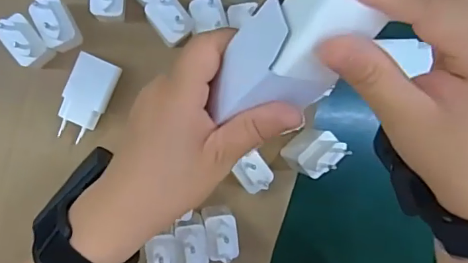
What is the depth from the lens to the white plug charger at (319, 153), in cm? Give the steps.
Edges: (331, 132), (296, 171)
Physical span across the view ≈ 4.7 cm
Span in pixels = √((331 − 296)² + (171 − 132)²) = 52 px
Focal length ≈ 470 px
Depth = focal length × physical span / span in pixels = 470 × 4.7 / 52 = 42.5 cm
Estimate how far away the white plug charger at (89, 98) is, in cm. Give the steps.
Edges: (110, 63), (75, 144)
Physical span across the view ≈ 8.1 cm
Span in pixels = √((110 − 75)² + (144 − 63)²) = 88 px
Depth = focal length × physical span / span in pixels = 470 × 8.1 / 88 = 43.3 cm
